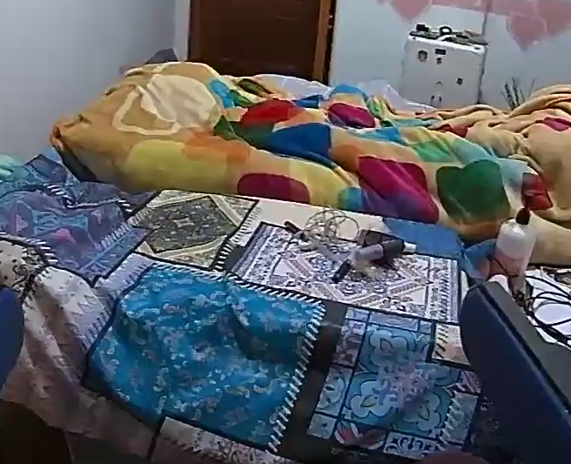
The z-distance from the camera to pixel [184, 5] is 314.5 centimetres.
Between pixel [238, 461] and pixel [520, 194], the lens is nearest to pixel [238, 461].
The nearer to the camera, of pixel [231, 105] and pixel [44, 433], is pixel [44, 433].
